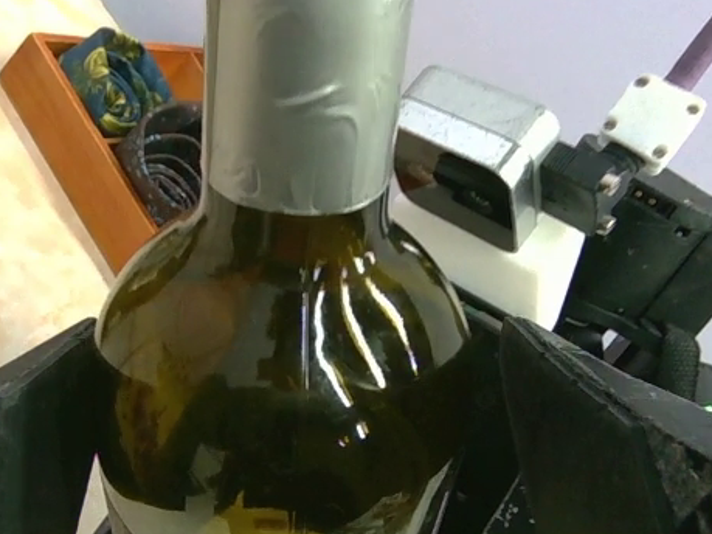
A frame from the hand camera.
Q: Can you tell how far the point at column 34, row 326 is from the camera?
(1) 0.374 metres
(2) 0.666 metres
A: (1)
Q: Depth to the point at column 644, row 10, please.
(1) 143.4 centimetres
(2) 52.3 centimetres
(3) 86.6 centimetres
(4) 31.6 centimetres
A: (2)
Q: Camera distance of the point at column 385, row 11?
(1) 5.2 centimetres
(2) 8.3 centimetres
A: (2)
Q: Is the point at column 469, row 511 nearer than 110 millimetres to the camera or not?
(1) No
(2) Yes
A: (1)
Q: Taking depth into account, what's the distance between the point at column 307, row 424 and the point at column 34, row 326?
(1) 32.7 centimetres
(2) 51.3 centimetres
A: (1)
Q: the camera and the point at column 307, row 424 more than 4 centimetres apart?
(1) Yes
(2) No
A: (1)
